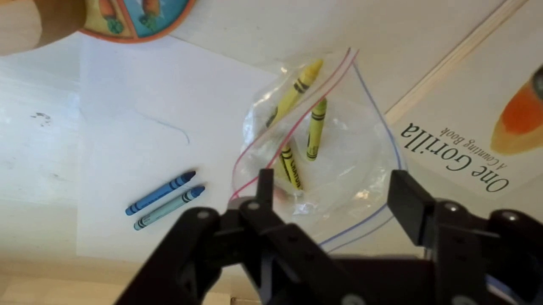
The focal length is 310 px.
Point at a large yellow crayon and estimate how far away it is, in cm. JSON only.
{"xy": [294, 93], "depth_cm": 21.3}
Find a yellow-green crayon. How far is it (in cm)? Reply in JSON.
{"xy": [316, 129], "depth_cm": 22.6}
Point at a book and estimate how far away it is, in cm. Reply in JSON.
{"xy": [475, 148], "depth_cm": 24.3}
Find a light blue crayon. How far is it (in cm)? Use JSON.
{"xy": [170, 207], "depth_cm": 28.4}
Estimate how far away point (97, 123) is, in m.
0.221
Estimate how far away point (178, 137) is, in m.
0.234
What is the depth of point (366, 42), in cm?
19.1
